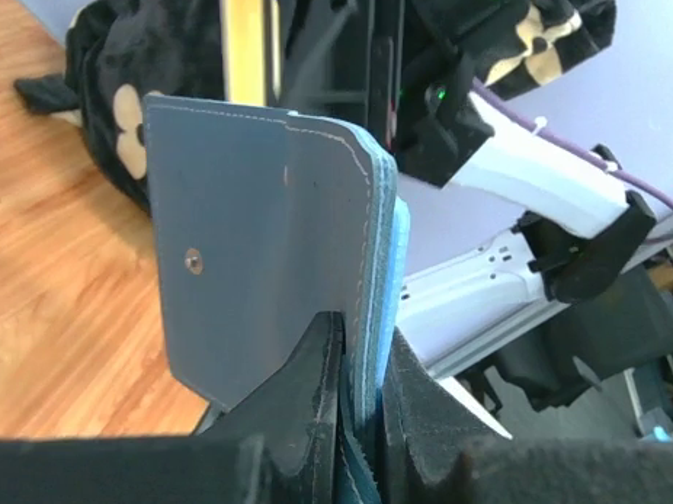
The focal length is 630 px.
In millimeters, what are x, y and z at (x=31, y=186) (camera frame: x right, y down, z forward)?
(-305, -65, 640)

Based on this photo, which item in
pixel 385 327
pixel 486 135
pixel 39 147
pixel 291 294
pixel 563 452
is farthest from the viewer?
pixel 39 147

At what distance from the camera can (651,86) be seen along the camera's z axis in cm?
74.6

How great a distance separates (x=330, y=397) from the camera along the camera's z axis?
0.095m

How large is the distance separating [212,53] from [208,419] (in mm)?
364

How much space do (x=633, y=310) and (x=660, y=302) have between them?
0.391 ft

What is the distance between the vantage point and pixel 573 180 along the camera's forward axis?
1.580 ft

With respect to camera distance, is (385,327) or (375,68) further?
(375,68)

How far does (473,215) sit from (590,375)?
1777 mm

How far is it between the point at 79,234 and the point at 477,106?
0.429 metres

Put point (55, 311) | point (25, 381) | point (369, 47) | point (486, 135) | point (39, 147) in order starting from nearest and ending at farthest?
point (369, 47) < point (486, 135) < point (25, 381) < point (55, 311) < point (39, 147)

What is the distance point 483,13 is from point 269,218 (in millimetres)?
251

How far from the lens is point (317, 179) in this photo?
0.136 meters

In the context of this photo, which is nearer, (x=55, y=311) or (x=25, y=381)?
(x=25, y=381)

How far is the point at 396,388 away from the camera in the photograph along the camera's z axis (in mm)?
97

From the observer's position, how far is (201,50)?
24.60 inches

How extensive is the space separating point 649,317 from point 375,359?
9.058ft

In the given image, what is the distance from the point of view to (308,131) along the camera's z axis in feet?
0.453

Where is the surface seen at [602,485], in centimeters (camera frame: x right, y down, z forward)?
(1.4, 1.2, 3.2)

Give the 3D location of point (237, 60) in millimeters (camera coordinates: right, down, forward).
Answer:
(-35, -69, 228)

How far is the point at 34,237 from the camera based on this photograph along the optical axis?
0.605m

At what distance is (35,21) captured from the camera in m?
0.801
